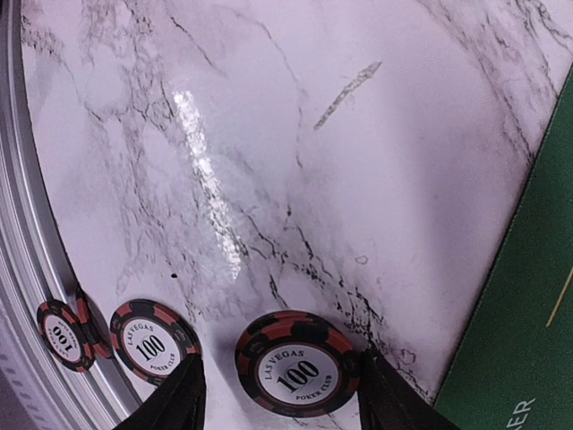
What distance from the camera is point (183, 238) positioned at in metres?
0.10

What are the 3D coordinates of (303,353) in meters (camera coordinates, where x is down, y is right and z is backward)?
(0.044, 0.008, -0.091)

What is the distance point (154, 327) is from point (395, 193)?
94 mm

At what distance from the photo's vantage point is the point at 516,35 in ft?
0.23

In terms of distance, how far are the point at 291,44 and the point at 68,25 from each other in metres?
0.10

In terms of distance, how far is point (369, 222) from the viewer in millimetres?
88

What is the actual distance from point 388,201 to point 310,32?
55 millimetres

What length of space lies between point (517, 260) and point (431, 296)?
33mm

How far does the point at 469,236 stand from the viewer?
83 mm

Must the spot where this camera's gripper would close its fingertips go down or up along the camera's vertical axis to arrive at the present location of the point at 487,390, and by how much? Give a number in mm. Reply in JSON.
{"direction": "down", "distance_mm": 17}

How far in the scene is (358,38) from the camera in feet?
0.26

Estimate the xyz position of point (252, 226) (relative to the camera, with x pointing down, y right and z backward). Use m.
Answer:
(0.004, -0.008, -0.093)

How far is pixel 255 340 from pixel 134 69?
0.329 ft

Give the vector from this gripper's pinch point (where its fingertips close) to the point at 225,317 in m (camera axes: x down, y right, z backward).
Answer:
(-0.016, -0.019, -0.006)

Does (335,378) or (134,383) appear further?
(134,383)

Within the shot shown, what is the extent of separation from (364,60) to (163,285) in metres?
0.10

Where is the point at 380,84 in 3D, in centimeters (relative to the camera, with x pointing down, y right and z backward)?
(-3.7, 3.0, -8.1)

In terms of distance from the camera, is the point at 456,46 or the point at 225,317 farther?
the point at 225,317

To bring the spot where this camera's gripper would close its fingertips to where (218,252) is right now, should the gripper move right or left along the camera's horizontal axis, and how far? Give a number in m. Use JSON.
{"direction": "left", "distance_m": 0.020}

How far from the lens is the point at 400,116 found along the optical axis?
0.08 meters

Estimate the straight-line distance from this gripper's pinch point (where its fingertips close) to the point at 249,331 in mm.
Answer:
17

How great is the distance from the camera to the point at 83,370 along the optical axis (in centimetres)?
11.7

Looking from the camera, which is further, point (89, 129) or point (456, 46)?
point (89, 129)

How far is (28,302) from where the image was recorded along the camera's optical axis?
12.0 cm

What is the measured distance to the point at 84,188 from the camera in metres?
0.10
